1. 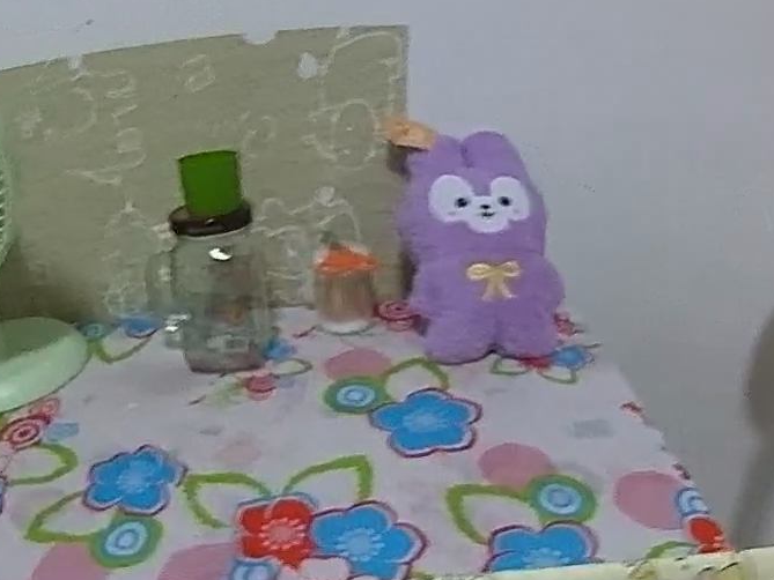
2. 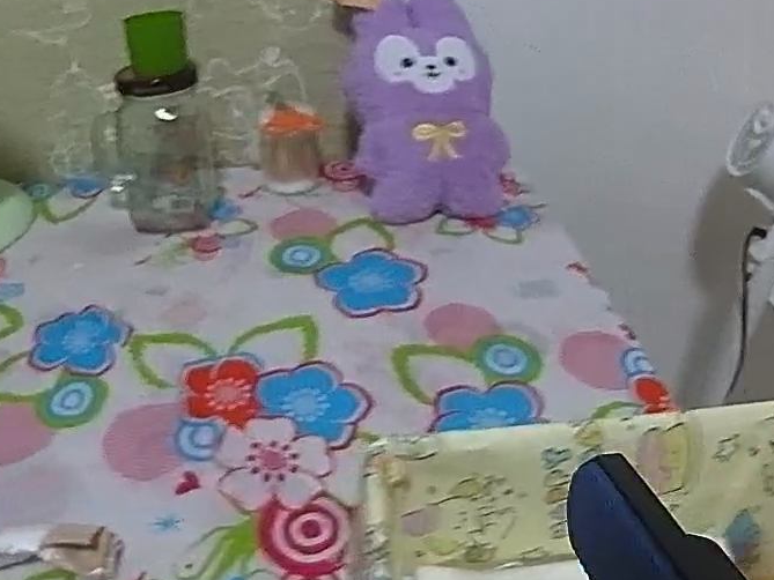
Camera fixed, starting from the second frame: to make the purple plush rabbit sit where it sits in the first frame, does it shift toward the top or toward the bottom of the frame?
toward the bottom

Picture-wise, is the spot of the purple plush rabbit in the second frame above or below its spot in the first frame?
above

